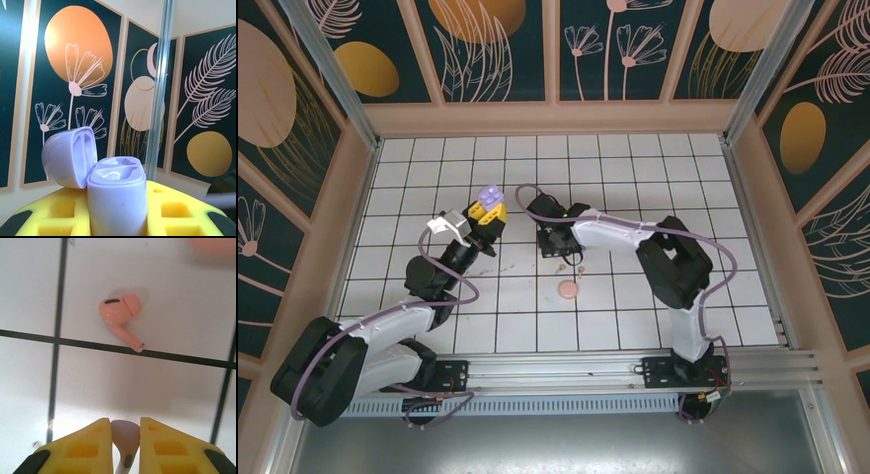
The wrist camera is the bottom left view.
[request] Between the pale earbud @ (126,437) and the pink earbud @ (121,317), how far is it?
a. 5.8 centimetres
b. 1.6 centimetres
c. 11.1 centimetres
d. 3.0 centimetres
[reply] a. 5.8 centimetres
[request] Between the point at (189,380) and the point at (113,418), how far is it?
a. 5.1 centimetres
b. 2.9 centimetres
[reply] a. 5.1 centimetres
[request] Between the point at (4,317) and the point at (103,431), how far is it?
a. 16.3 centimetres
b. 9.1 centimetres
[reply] b. 9.1 centimetres
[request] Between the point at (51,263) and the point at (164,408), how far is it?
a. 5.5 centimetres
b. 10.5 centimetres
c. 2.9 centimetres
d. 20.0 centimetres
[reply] b. 10.5 centimetres
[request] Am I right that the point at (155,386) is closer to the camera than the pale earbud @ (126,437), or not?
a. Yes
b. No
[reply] b. No
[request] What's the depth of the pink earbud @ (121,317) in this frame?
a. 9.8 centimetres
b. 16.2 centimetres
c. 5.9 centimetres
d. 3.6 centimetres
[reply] a. 9.8 centimetres
